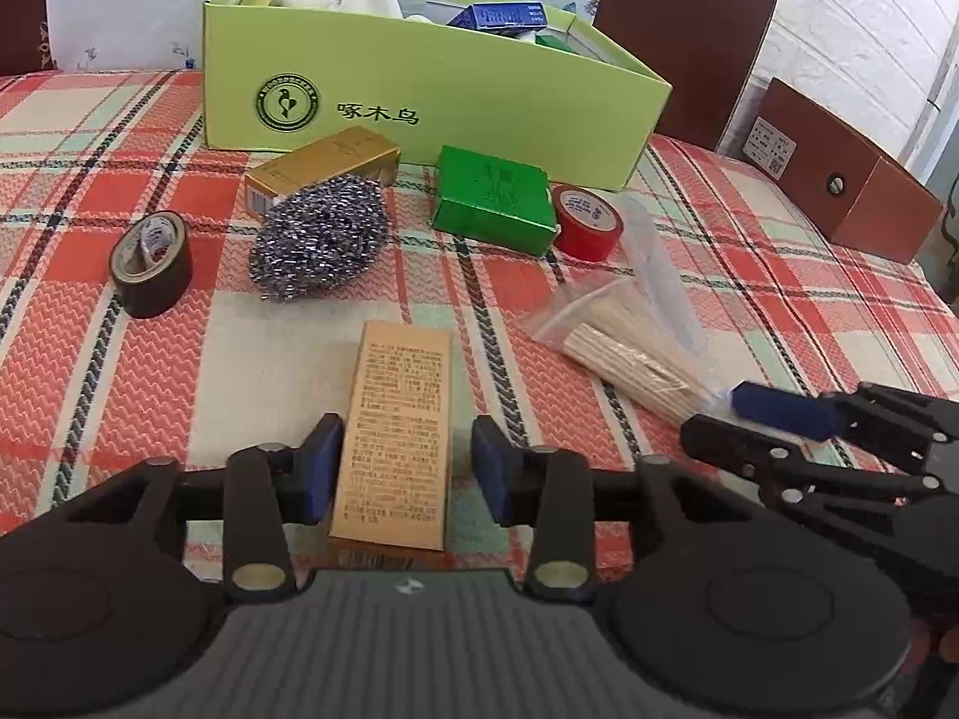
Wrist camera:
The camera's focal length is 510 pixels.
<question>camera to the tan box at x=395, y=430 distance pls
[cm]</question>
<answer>About 13.6 cm.</answer>
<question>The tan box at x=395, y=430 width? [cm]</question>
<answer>About 2.9 cm.</answer>
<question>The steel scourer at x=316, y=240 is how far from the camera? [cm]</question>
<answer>About 17.8 cm.</answer>
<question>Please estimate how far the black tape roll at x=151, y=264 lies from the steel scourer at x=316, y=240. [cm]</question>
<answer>About 6.7 cm.</answer>
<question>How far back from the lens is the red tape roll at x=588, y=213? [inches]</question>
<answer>About 10.6 in.</answer>
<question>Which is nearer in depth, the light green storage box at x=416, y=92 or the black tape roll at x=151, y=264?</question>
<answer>The black tape roll.</answer>
